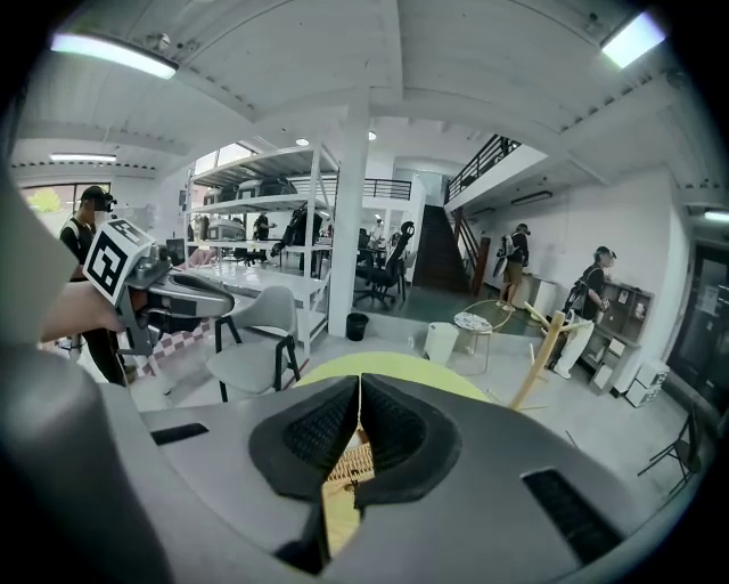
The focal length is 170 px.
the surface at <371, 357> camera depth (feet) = 2.0
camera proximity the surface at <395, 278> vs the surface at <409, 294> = surface at <395, 278>
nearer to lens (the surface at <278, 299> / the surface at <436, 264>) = surface at <278, 299>
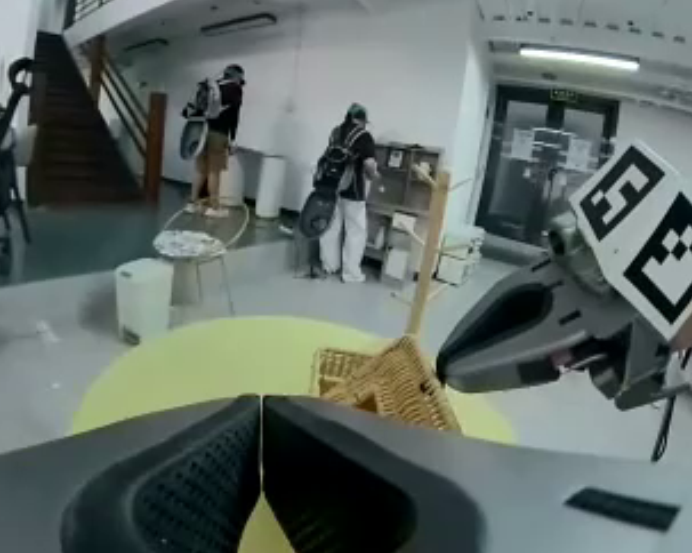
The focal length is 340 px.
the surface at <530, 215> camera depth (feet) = 17.1
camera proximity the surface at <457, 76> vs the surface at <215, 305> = surface at <215, 305>
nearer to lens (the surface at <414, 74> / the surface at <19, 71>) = surface at <19, 71>
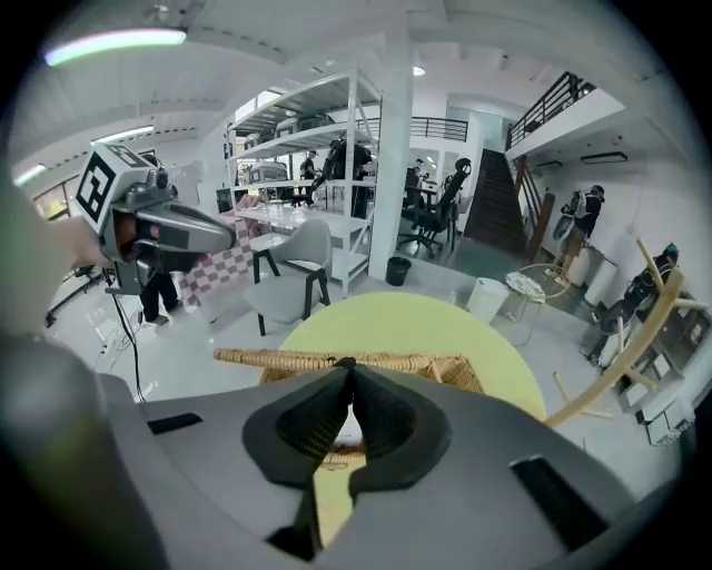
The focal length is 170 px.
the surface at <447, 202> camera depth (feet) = 5.3
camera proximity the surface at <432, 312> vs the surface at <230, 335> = surface at <432, 312>
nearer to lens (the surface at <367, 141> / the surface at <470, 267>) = surface at <367, 141>
